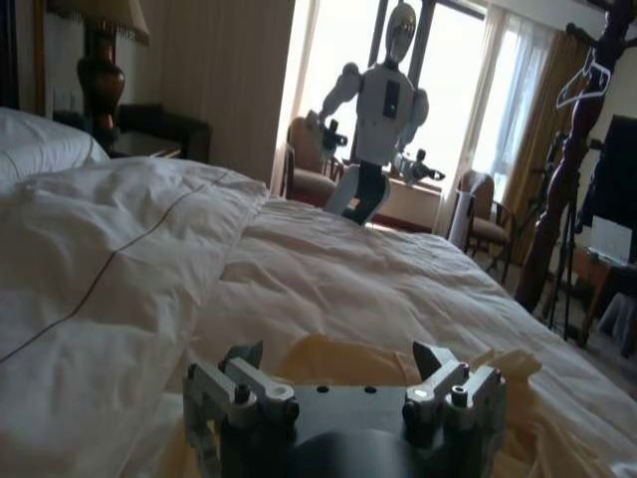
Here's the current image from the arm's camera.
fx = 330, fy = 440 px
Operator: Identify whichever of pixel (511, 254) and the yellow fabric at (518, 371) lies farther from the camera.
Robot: pixel (511, 254)
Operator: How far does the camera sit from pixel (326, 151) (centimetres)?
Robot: about 163.3 centimetres
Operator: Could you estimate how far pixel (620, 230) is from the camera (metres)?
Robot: about 2.944 metres
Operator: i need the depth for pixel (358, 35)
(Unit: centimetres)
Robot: about 423.7 centimetres
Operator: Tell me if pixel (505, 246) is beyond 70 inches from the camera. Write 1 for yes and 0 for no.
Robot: 1
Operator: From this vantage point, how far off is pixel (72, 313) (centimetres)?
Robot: about 48.8 centimetres
